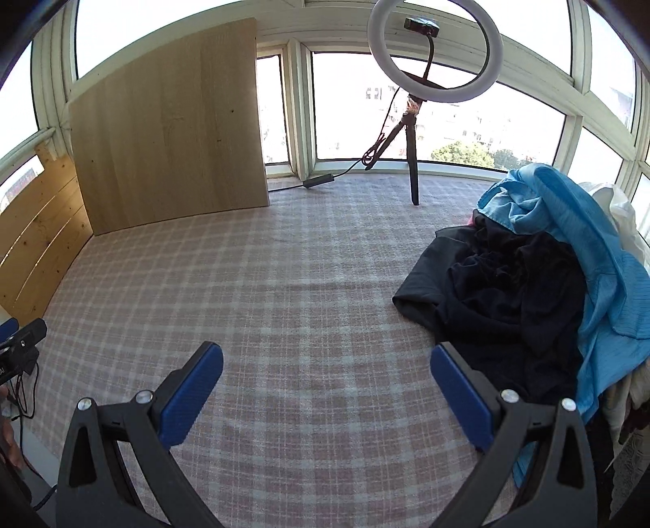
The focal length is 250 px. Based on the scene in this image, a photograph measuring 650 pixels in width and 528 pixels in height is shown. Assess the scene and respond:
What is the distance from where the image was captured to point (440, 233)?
36.7 centimetres

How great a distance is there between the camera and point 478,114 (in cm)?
47.4

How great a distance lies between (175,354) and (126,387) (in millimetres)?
100

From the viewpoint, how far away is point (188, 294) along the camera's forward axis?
351 millimetres

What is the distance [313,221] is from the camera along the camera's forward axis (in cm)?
46.4

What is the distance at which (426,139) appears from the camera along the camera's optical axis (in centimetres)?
53.9

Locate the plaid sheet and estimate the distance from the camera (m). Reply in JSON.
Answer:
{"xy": [293, 284], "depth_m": 0.356}

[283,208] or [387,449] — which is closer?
[387,449]

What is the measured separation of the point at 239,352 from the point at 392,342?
7.34 inches

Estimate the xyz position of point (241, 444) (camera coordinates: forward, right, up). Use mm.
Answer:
(205, -87, -183)

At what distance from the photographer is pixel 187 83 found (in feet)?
1.126

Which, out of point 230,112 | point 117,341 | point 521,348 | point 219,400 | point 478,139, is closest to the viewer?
point 521,348

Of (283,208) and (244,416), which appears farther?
(283,208)

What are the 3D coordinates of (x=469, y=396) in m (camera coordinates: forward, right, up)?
(0.069, 0.051, -0.044)

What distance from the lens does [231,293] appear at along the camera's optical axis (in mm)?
348

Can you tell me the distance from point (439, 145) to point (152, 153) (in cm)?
70.7

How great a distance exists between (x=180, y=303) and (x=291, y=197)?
12.80 inches

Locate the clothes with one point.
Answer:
[524,293]

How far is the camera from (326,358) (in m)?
0.278
